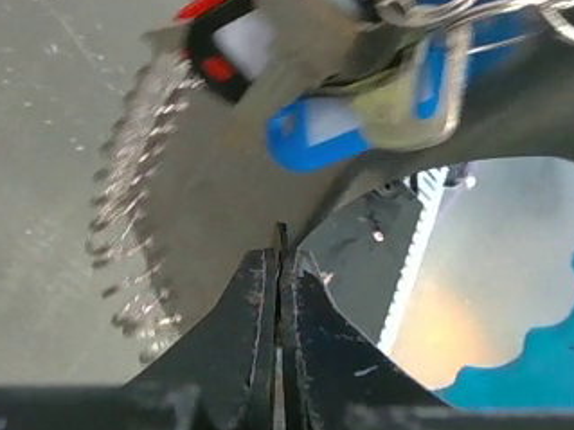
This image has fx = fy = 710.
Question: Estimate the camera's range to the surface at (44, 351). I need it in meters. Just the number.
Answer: 0.36

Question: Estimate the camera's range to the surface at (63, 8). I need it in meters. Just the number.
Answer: 0.39

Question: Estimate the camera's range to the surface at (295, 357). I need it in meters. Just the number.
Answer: 0.09

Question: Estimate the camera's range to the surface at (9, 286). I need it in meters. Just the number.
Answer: 0.35

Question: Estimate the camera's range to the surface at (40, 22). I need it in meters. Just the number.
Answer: 0.38

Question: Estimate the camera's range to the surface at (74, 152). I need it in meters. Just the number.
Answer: 0.38

